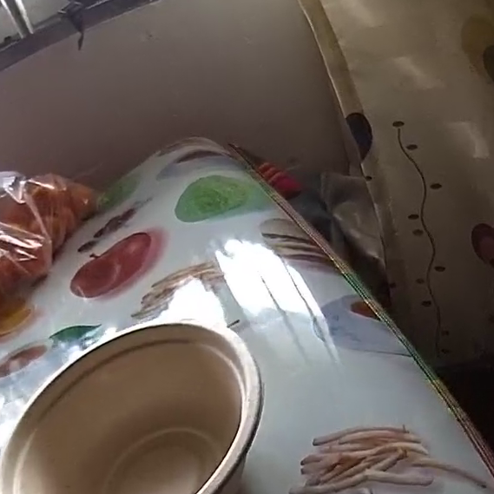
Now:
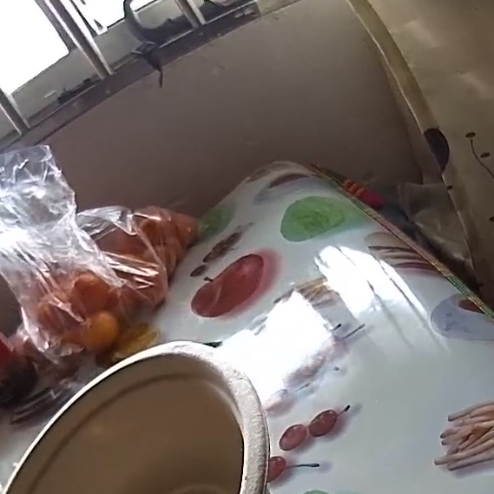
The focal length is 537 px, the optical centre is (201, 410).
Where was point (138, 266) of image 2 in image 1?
[22, 236]
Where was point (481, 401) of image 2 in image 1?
[356, 425]
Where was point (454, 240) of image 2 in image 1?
[371, 236]
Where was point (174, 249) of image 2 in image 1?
[66, 221]
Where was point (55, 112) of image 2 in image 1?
out of view
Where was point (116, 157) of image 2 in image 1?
[26, 121]
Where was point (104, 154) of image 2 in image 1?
[14, 116]
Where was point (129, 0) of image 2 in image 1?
out of view
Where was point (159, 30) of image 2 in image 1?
out of view
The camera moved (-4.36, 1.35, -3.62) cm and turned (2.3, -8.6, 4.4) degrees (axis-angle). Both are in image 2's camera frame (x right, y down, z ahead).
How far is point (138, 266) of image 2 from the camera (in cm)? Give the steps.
In image 1: (22, 236)
Lens distortion: too large to triangulate
Estimated depth ≈ 53.9 cm
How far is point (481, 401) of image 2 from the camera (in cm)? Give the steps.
In image 1: (356, 425)
Lens distortion: too large to triangulate
Estimated depth ≈ 25.8 cm
